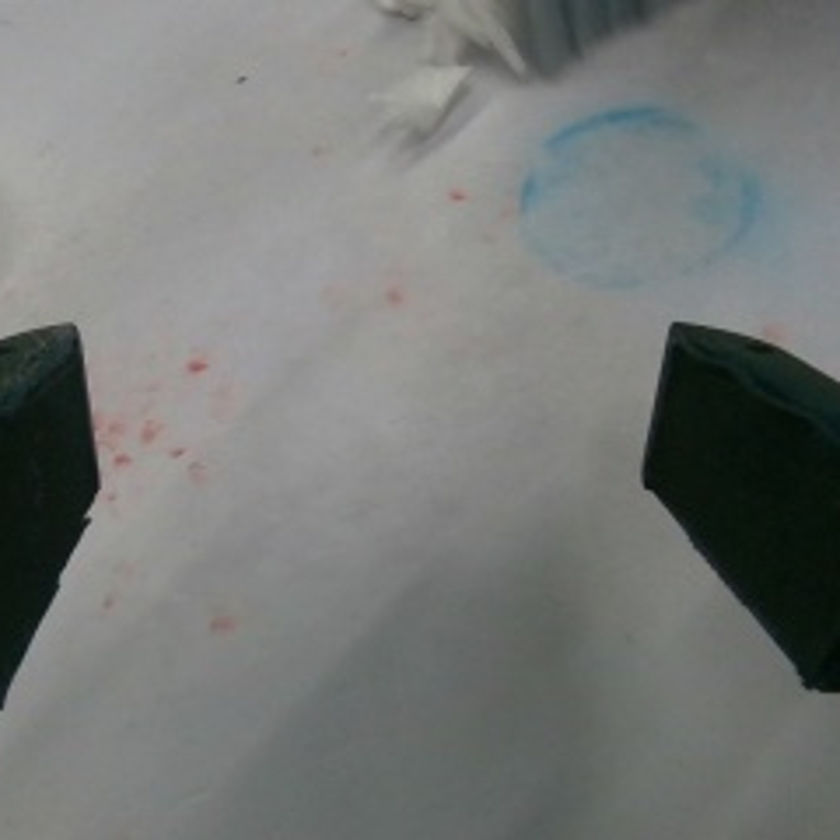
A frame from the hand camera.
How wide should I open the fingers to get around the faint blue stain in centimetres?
4.5 centimeters

